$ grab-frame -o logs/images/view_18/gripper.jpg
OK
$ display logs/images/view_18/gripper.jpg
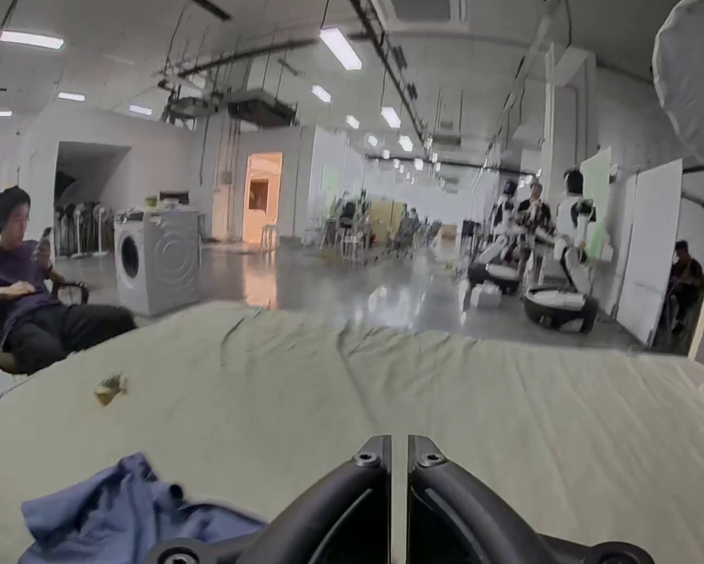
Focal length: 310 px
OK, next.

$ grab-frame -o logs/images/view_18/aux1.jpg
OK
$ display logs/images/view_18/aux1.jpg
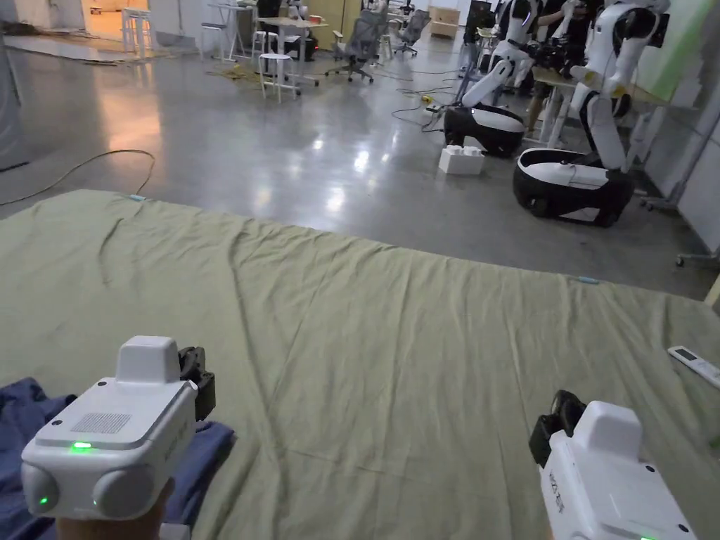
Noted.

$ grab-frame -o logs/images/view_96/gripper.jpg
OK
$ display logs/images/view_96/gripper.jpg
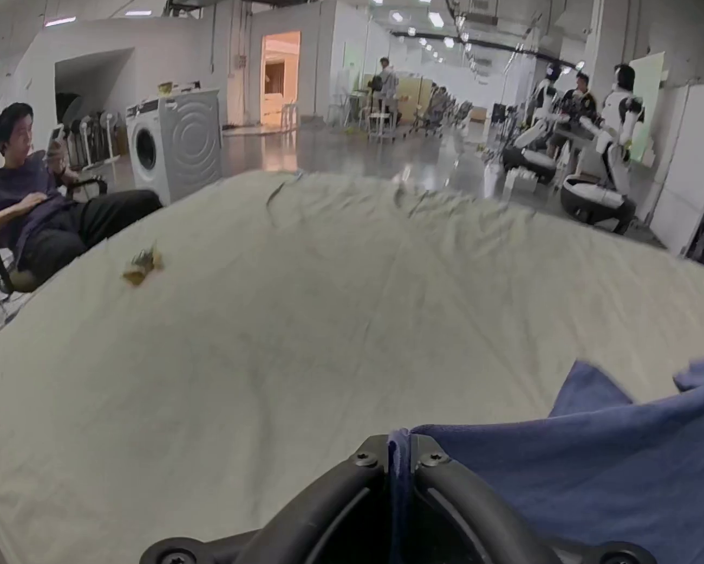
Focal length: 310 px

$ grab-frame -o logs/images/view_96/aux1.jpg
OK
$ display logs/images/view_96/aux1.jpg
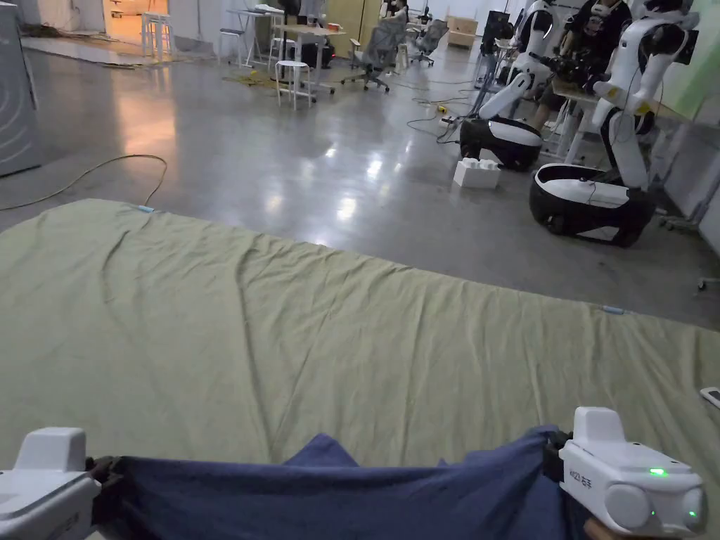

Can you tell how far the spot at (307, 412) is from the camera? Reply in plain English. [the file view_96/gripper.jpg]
0.28 meters from the camera.
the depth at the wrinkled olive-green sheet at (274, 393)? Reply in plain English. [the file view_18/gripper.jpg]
It's about 0.57 meters away.
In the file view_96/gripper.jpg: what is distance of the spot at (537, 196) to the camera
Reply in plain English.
The camera is 2.78 meters from the spot at (537, 196).
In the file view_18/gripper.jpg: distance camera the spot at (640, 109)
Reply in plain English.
Around 3.90 meters.
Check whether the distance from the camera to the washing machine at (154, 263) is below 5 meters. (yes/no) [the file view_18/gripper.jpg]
yes
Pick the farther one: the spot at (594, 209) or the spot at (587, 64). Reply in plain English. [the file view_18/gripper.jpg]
The spot at (587, 64) is further away.
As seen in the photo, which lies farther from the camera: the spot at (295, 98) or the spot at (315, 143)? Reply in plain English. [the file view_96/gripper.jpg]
The spot at (295, 98) is deeper.
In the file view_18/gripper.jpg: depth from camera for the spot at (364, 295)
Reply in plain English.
3.53 meters from the camera.
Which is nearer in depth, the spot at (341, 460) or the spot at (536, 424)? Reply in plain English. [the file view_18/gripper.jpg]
The spot at (341, 460) is nearer the lens.
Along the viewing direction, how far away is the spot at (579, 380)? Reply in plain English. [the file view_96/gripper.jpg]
The camera is 0.29 meters from the spot at (579, 380).
